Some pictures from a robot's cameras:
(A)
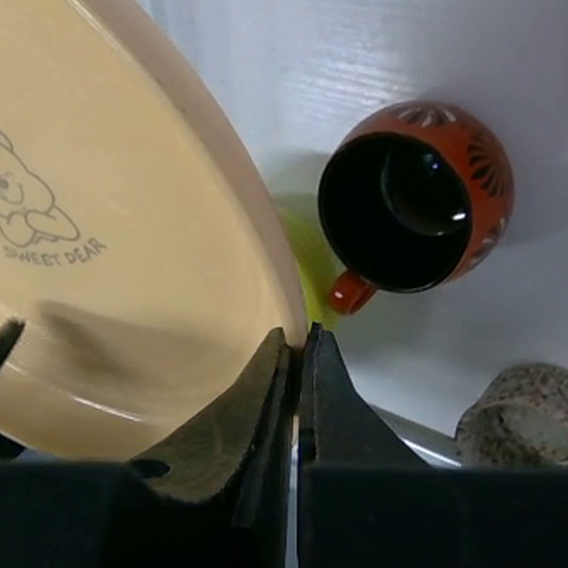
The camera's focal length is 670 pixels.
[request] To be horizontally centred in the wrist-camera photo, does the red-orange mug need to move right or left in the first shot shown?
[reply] Left
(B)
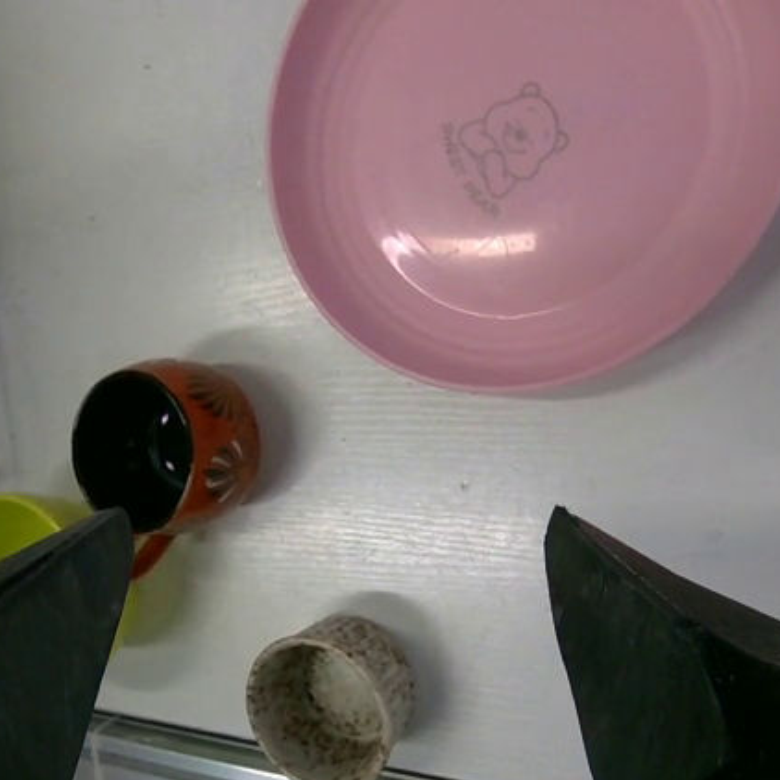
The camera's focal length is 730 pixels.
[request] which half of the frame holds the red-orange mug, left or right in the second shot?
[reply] Left
